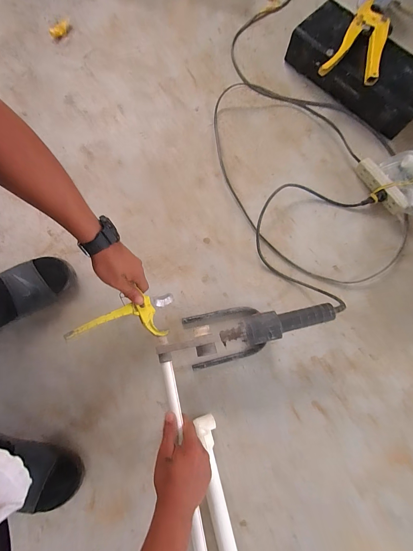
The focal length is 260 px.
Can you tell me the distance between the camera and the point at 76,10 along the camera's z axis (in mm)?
768

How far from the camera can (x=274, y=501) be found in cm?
50.2

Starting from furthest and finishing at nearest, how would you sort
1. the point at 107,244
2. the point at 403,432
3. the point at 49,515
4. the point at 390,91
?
the point at 390,91 → the point at 403,432 → the point at 49,515 → the point at 107,244

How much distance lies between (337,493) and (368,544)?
0.10m

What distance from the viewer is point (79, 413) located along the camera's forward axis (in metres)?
0.51

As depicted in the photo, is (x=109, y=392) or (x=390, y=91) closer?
(x=109, y=392)

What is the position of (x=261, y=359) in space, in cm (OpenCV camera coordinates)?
(11.2, 17.9, 56.2)

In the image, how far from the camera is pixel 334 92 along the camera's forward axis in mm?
728

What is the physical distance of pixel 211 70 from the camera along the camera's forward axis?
0.74 m

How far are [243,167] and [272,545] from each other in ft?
2.62

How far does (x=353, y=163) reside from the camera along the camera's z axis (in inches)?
27.64

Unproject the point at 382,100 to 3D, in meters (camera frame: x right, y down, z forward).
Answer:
(0.415, -0.416, 0.677)

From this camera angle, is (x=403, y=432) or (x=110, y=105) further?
(x=110, y=105)

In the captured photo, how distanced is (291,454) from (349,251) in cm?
45.5

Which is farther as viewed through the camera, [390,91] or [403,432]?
[390,91]

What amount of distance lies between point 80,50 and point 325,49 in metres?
0.64

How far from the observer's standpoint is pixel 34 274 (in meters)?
0.54

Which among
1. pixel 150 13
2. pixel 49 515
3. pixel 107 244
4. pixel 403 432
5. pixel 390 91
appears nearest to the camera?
pixel 107 244

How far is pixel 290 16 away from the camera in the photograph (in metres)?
0.83

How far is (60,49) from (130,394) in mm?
924

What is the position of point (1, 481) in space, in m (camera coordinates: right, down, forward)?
(-0.202, 0.202, 0.237)

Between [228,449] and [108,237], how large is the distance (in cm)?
46.8

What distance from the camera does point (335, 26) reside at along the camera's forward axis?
0.69 meters
